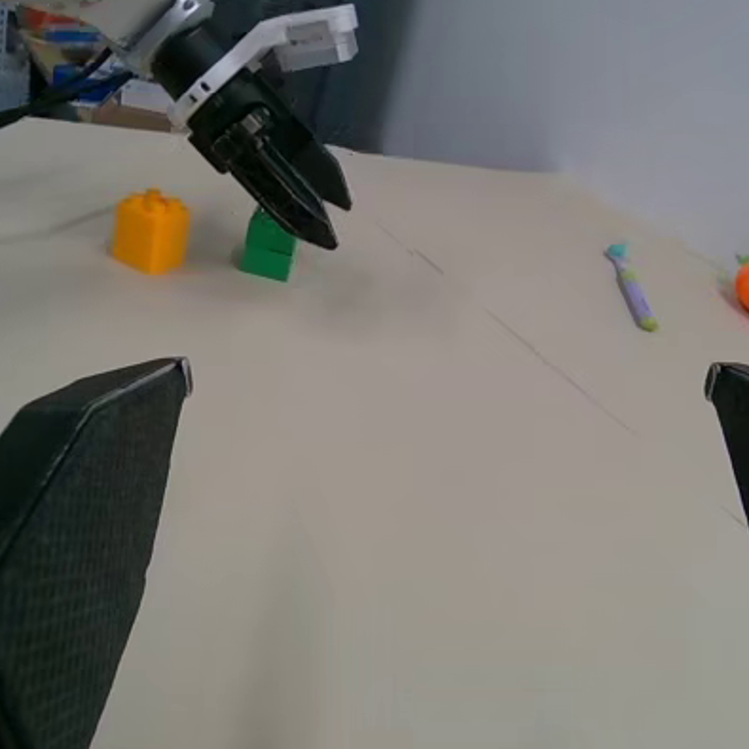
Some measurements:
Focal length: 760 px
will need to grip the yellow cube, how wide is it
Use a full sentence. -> The width across the yellow cube works out to 4.0 cm.
